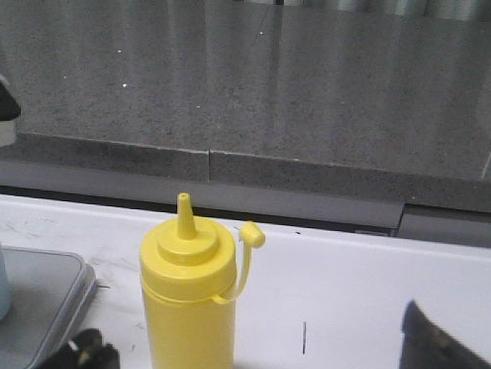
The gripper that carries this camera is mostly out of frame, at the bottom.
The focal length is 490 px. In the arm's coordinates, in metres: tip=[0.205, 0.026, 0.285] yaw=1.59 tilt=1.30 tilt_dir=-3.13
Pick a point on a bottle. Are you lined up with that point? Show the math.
Bottle: at (191, 338)
Spot straight below the gripper: below the picture
Offset right in the picture ≈ -0.038 m
Offset up in the picture ≈ 0.137 m
Picture right, in the arm's axes = (cos(yaw), sin(yaw)) = (cos(1.59), sin(1.59)) = (-0.019, 1.000)
Picture up, in the arm's axes = (-sin(yaw), cos(yaw)) = (-1.000, -0.019)
Move = offset right × picture right + offset up × picture up = -0.038 × (-0.019, 1.000) + 0.137 × (-1.000, -0.019) = (-0.136, -0.041) m
New position = tip + move = (0.205, 0.026) + (-0.136, -0.041) = (0.069, -0.015) m
Length of the move = √((-0.136)² + (-0.041)²) = 0.142 m
Lined up (within 0.02 m)? 0.142 ≥ 0.02, so no
